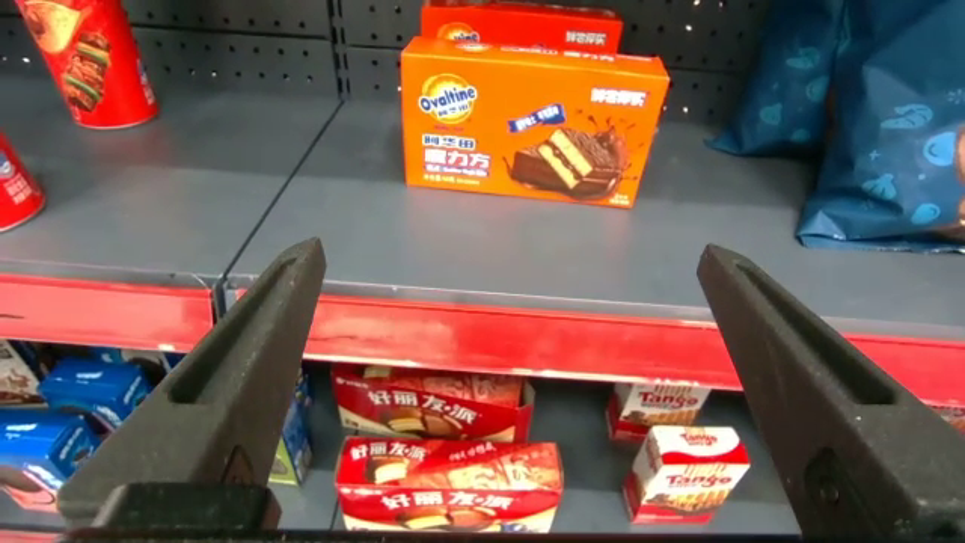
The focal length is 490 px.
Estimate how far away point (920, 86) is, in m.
0.296
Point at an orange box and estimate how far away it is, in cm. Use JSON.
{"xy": [531, 119], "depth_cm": 30.2}
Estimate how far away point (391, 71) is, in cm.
44.0
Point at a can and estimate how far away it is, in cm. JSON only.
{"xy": [82, 32], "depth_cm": 35.1}
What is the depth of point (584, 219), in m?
0.326
